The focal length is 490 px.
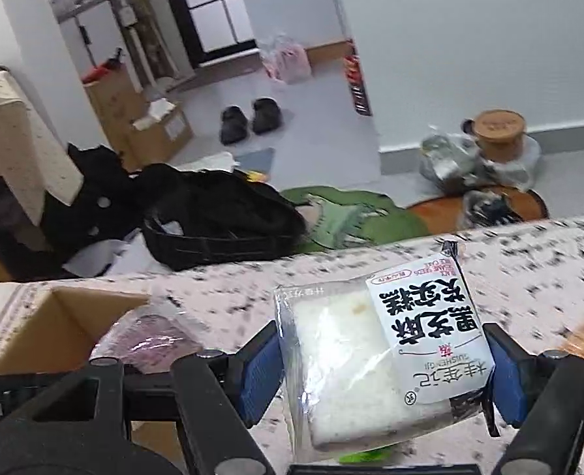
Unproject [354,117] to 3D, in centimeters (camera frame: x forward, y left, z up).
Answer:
(174.5, -22.4, 44.2)

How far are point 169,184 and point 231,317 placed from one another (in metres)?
1.22

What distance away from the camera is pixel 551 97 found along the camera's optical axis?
1121 millimetres

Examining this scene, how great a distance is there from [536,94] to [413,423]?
1260mm

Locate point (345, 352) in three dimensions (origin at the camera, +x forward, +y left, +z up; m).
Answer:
(0.120, -0.013, -0.029)

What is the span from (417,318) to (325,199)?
1266 mm

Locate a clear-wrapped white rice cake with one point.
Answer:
(365, 358)

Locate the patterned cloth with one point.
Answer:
(567,267)

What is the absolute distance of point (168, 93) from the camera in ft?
9.50

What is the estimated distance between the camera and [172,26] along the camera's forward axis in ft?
9.72

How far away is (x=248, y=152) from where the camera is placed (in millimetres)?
1787

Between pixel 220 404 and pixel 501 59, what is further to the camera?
pixel 501 59

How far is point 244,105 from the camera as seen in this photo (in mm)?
2240

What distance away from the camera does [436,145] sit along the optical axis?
115.2cm

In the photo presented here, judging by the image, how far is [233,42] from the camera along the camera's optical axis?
300.5 centimetres

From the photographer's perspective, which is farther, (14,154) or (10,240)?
(10,240)

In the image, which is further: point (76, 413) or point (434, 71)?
point (434, 71)

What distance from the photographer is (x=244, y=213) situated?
3.839 ft

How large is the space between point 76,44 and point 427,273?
2.75 m
